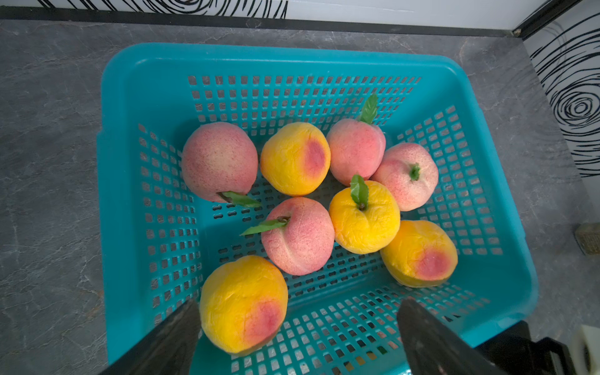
From the image, the width of the pink peach at (x=219, y=158) is estimated at 6.6 centimeters.
The camera's distance to the pink peach at (x=219, y=158) comes out to 17.8 centimeters.
Straight-line distance, the turquoise basket at (x=172, y=87) to the pink peach at (x=219, y=158): 6.5 centimeters.
Measured from the camera, the turquoise basket at (x=172, y=87) is 17.2 centimeters away.
